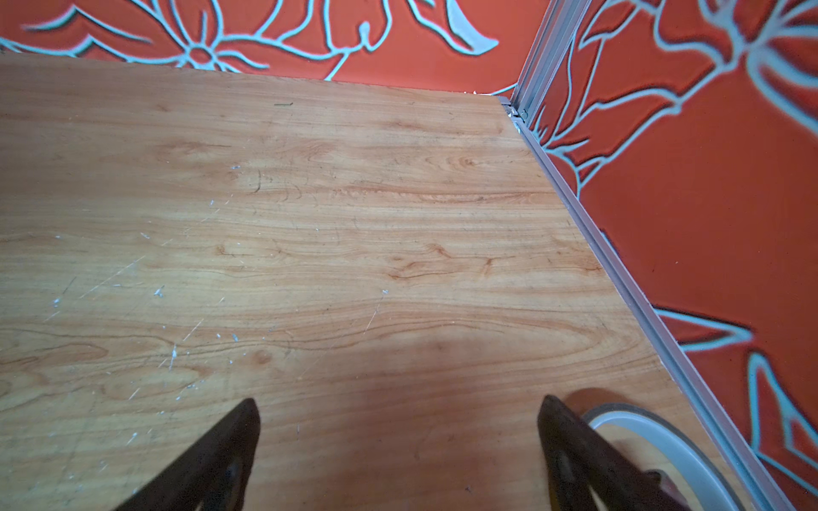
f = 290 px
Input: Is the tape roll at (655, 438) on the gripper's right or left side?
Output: Right.
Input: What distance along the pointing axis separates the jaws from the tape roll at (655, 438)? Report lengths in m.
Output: Roughly 0.036 m.
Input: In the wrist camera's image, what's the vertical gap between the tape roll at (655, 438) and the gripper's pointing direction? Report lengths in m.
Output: 0.069 m down.
